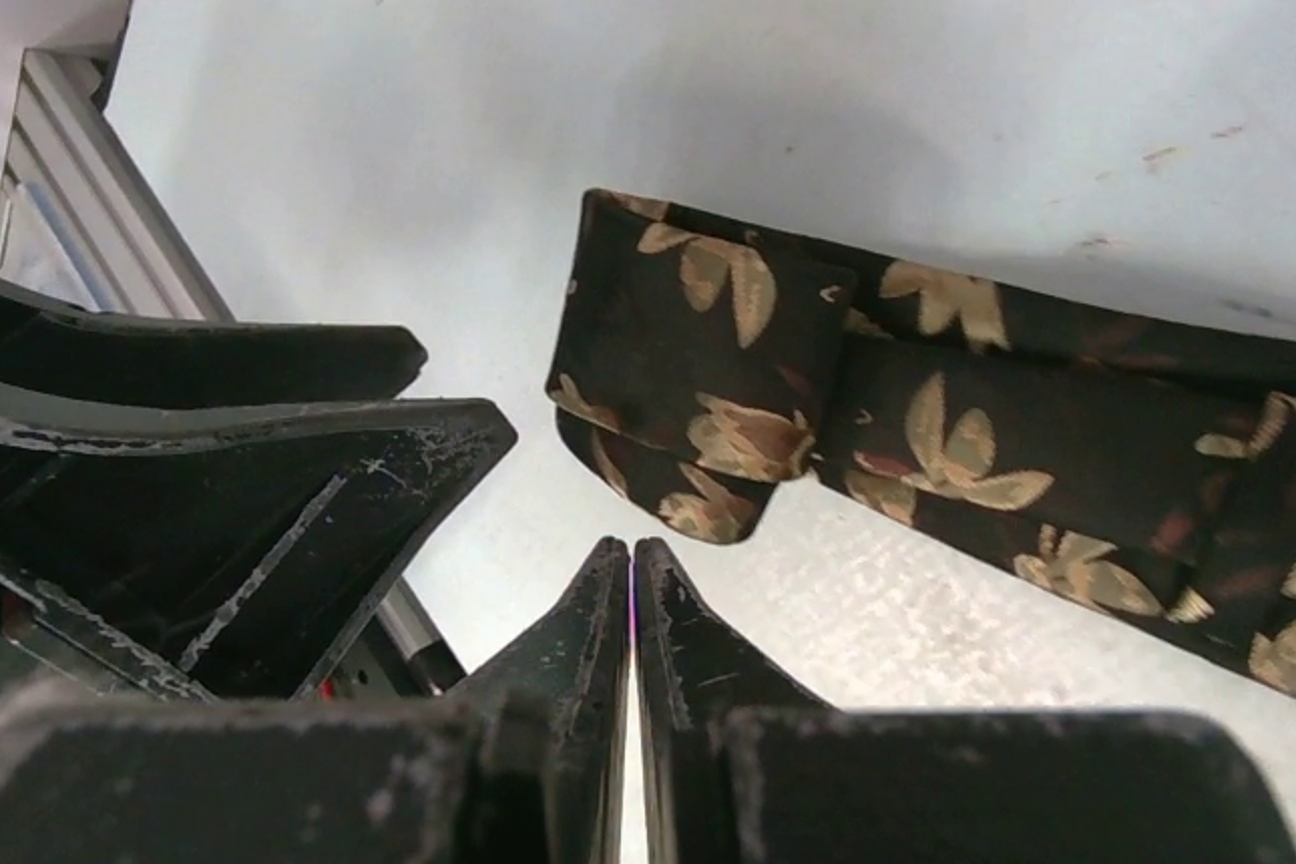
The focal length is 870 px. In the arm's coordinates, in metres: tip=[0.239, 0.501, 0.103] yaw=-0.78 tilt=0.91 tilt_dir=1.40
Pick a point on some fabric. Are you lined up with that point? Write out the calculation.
Fabric: pixel (1208, 477)
Spot straight below the gripper: (768, 495)
Offset right in the picture ~ 0.079 m
Offset up in the picture ~ 0.009 m
Picture right, in the arm's axes = (cos(yaw), sin(yaw)) = (cos(-0.78), sin(-0.78)) = (0.711, -0.703)
Picture up, in the arm's axes = (-sin(yaw), cos(yaw)) = (0.703, 0.711)
Move = offset right * picture right + offset up * picture up = 0.079 * (0.711, -0.703) + 0.009 * (0.703, 0.711) = (0.062, -0.049) m
Target = tip + move = (0.239, 0.501) + (0.062, -0.049) = (0.301, 0.452) m
Distance to move = sqrt(0.062**2 + (-0.049)**2) = 0.079 m
Lined up (within 0.02 m)? 0.079 >= 0.02, so no
